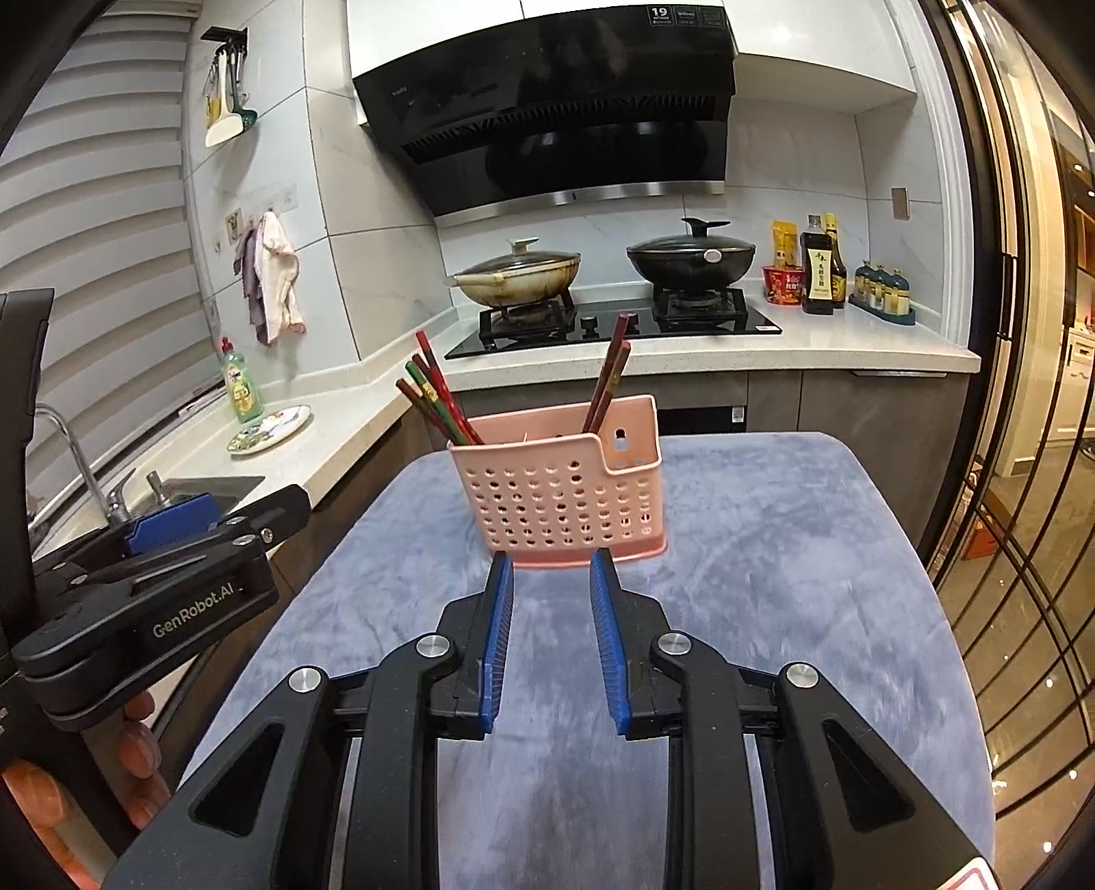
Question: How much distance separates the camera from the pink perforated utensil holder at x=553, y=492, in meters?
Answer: 0.376m.

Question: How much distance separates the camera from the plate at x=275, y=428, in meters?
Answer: 0.730m.

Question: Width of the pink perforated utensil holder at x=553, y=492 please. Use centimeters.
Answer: 18.0cm.

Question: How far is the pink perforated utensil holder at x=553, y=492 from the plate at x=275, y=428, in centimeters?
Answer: 67.0cm.

